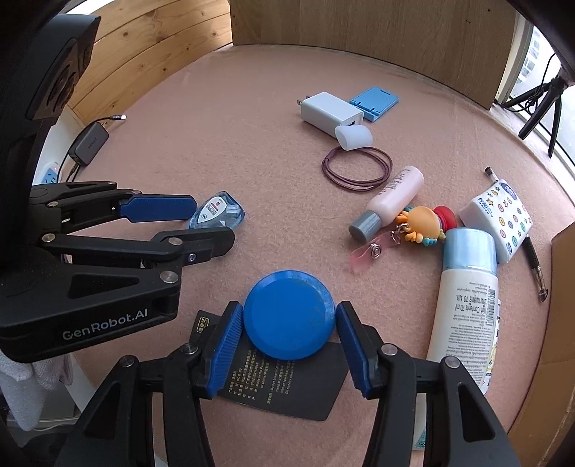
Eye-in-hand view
Q: If I poke the white lotion bottle seen at x=396, y=195 on its left side, will it slide toward the centre of the photo?
A: No
Q: Which is safer from a crop that removes the bottom part of the photo, the round blue lid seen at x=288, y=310 or the black card seen at x=304, y=388?
A: The round blue lid
Q: When the wrist drifts right in the image from above the round blue lid, is it going toward or away from the white lotion bottle seen at x=396, y=195?
A: Toward
